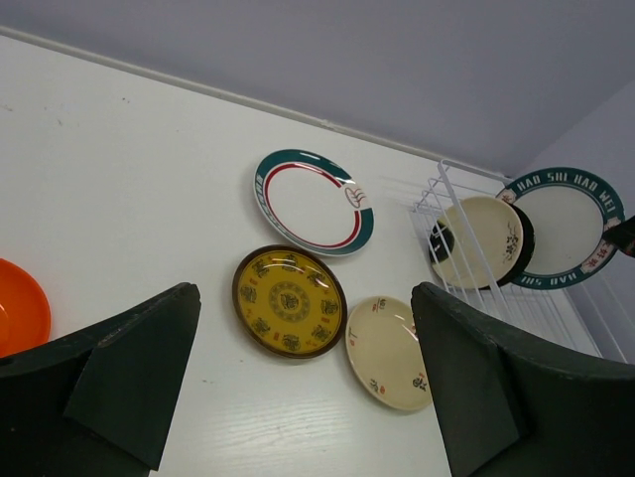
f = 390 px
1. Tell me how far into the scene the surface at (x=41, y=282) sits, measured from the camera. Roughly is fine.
363 mm
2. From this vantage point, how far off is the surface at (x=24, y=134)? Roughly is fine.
439 mm
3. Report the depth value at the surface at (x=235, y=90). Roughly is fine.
684 mm
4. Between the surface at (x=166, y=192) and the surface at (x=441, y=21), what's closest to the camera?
The surface at (x=166, y=192)
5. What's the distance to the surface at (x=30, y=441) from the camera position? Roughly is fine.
66 mm
